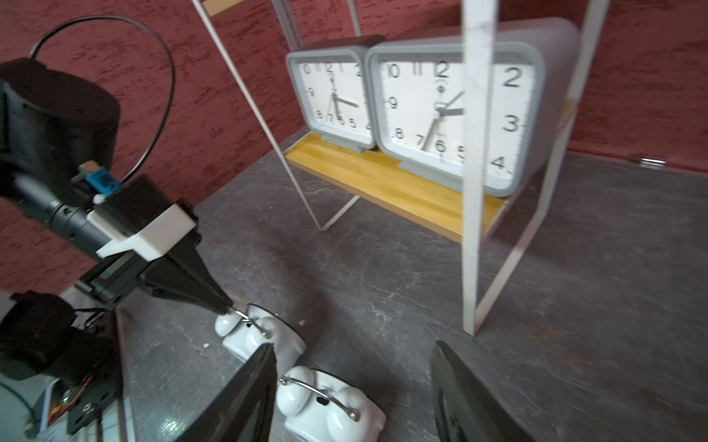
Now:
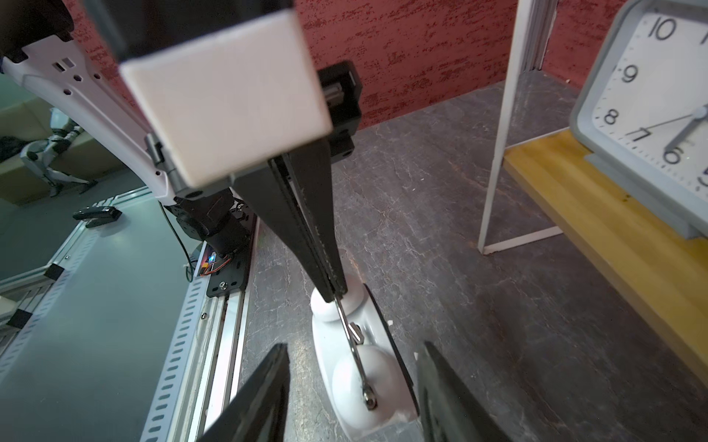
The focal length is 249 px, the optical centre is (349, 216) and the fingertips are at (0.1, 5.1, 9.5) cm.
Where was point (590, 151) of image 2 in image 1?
[321, 134]
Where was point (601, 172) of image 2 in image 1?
[330, 142]
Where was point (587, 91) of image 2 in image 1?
[303, 105]
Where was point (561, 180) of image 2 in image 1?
[322, 158]
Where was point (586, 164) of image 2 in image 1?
[325, 143]
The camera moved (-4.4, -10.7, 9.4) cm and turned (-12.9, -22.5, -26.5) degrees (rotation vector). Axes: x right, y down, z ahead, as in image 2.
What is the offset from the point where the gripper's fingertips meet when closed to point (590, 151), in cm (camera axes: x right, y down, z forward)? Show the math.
Same point in image 1: (321, 134)
Lens distortion: small
Corrected for the turn = (321, 134) rotated by (12.9, 22.5, 26.5) degrees = (483, 79)
Shift in x = 483 - 590 = -107 px
Pixels from centre = 483 - 349 = 134 px
Depth = (focal length × move right - pixels from centre × move ahead) / shift = (249 × (-4.4) - 134 × 9.4) / (-107) = (-1095.6 - 1259.6) / (-107) = -2355.2 / (-107) = 22.0 cm
Right of the camera ≈ 21.4 cm
Down from the camera ≈ -5.4 cm
From the fingertips = (right, down, depth) - fingertips = (21.4, -5.4, 22.0) - (0.1, 5.1, 9.5) = (21.3, -10.5, 12.5) cm
If I closed now, would that point be between the fingertips? no
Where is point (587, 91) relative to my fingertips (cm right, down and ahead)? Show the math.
Same point in image 1: (303, 105)
Lens distortion: small, but non-square pixels can throw off triangulation
Estimated depth ≈ 20.4 cm
Right of the camera ≈ 19.6 cm
Down from the camera ≈ -9.6 cm
From the fingertips = (right, down, depth) - fingertips = (19.6, -9.6, 20.4) - (0.1, 5.1, 9.5) = (19.5, -14.7, 10.9) cm
If I closed now, would that point be between the fingertips? no
